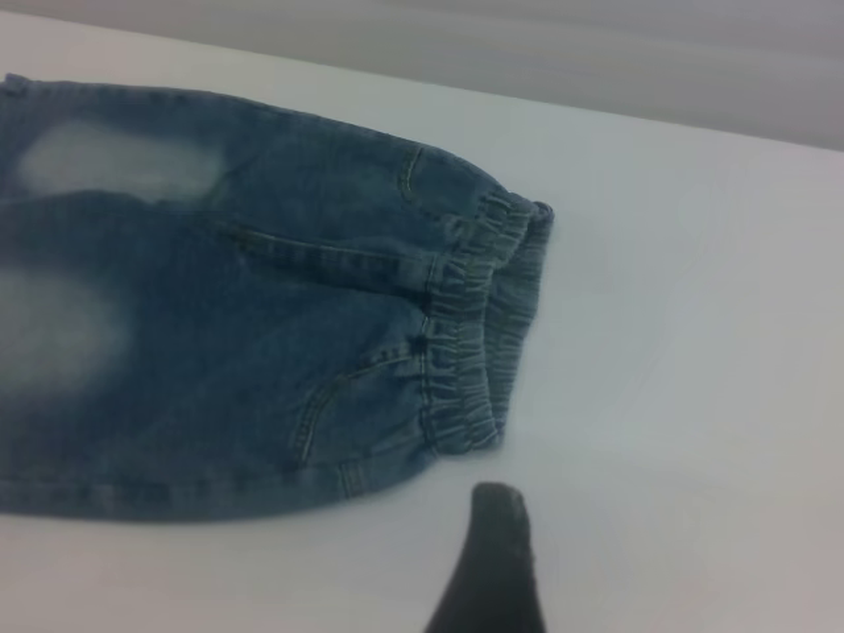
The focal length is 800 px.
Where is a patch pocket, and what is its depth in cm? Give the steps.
Location: (359, 416)
Opposite edges: (298, 427), (421, 390)
Size in pixels = sqrt((421 - 298)^2 + (427 - 390)^2) = 128 px
True size: about 8.0 cm
Distance = focal length * true size / size in pixels = 800 * 8.0 / 128 = 50.0 cm
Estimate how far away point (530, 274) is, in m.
0.585
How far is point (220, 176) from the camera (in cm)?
64.4
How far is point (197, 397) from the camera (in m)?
0.501
